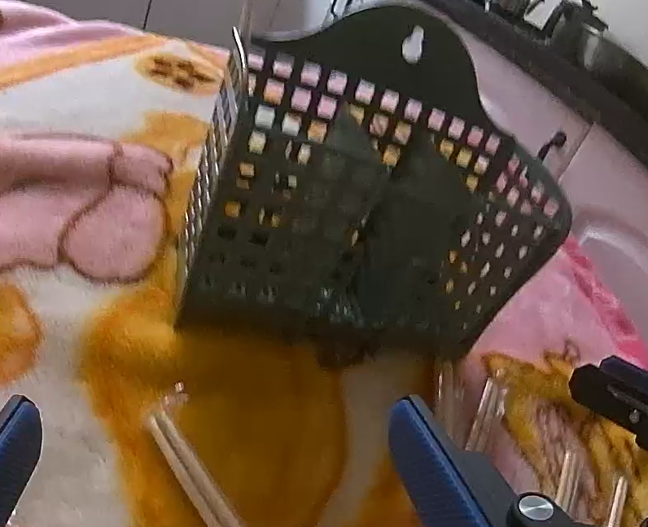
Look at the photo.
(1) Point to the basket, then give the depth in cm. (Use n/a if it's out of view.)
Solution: (342, 211), 20.7 centimetres
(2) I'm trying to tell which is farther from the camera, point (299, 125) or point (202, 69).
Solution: point (202, 69)
